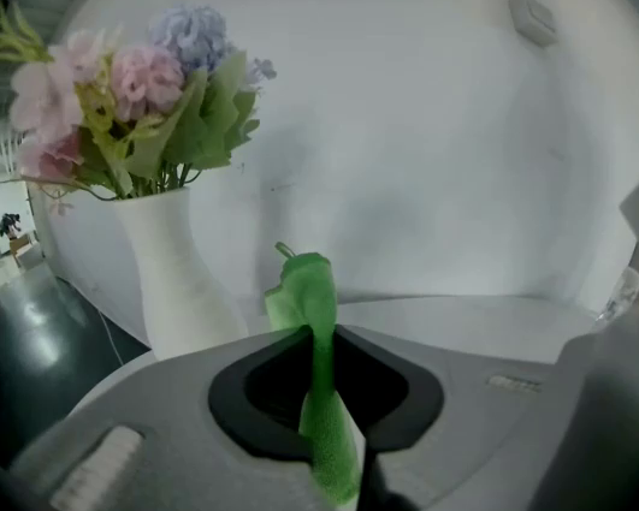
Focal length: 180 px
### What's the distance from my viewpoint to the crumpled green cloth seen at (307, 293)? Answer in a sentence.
Looking through the camera, the crumpled green cloth seen at (307, 293) is about 108 millimetres away.

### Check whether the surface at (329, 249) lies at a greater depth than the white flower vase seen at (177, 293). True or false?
True.

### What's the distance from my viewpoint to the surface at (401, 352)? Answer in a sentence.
The range from the camera to the surface at (401, 352) is 72 millimetres.

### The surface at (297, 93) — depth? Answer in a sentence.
From the viewpoint of this photo, the surface at (297, 93) is 203 millimetres away.

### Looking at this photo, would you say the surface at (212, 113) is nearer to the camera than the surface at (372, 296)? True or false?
True.

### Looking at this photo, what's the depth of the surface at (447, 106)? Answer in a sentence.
From where the picture was taken, the surface at (447, 106) is about 177 millimetres away.

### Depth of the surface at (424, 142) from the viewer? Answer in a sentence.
Measured from the camera, the surface at (424, 142) is 209 millimetres away.

